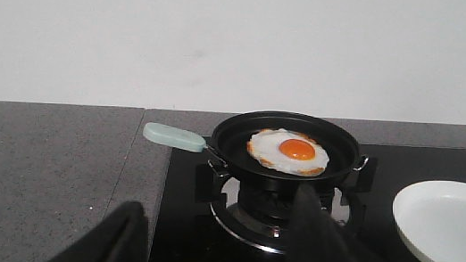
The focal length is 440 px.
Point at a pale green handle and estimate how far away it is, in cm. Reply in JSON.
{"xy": [174, 136], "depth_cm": 43.1}
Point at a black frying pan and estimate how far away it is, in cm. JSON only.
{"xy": [287, 183], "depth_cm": 41.5}
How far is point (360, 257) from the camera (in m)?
0.089
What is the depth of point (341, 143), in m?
0.501
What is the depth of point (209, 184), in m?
0.488
